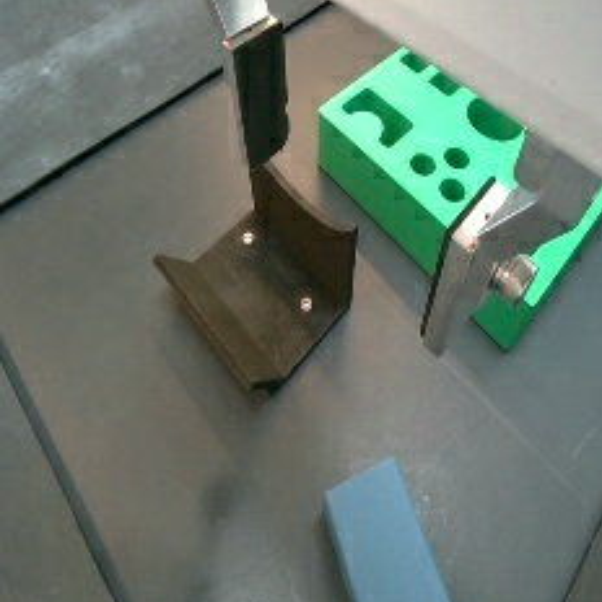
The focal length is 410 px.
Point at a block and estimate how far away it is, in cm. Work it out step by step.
Pixel: (393, 582)
Endpoints: (342, 577), (427, 545)
Span in the image = sqrt((427 - 342)**2 + (577 - 545)**2) = 91 px
Actual span ~ 5.1 cm
Distance = focal length * actual span / span in the image = 410 * 5.1 / 91 = 23.0 cm
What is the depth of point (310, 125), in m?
0.448
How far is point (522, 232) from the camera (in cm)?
10.1
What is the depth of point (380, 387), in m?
0.312
